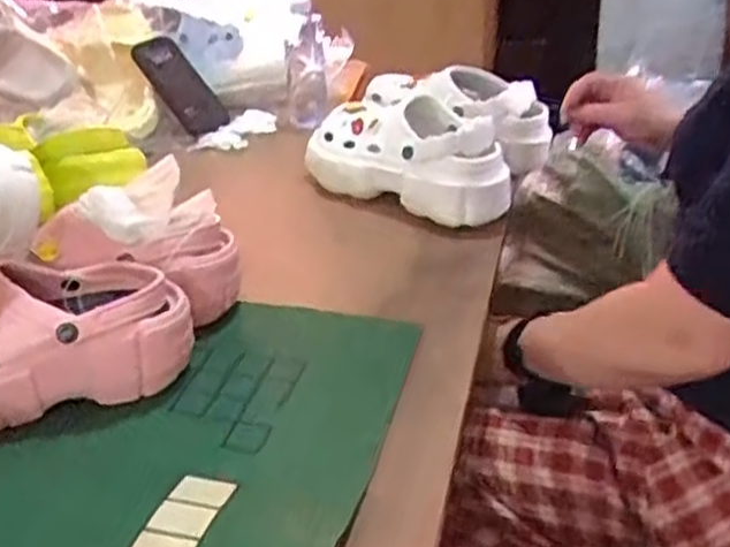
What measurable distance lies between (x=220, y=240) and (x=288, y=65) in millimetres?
480

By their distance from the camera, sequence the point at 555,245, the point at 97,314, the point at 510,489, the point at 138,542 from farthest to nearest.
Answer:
the point at 555,245, the point at 510,489, the point at 97,314, the point at 138,542

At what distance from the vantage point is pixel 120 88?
1.126 m

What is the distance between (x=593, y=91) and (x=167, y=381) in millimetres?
531

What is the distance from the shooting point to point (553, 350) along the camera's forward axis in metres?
0.765

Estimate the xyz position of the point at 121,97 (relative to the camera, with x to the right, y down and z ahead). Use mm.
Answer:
(-335, -242, 1132)

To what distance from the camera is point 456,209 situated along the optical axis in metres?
0.889

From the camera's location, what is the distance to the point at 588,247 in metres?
1.120

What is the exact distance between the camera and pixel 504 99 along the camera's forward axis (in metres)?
0.953

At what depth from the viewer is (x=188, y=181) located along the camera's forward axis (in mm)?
1111

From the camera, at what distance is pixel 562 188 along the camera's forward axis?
1.111 meters

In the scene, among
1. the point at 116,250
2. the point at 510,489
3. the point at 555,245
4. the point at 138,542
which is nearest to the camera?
the point at 138,542

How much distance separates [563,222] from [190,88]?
54.4 cm

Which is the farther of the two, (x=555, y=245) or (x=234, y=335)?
(x=555, y=245)

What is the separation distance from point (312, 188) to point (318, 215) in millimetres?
36

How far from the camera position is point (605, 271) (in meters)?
1.128

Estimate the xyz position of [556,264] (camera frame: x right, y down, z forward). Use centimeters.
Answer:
(26.6, -1.3, 118.3)

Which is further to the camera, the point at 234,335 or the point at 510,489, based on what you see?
the point at 510,489

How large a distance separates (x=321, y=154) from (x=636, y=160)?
395mm

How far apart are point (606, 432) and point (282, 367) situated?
321mm

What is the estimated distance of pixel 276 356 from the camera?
683mm

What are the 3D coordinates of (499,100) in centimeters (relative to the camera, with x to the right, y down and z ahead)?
(15.1, -19.6, 95.4)
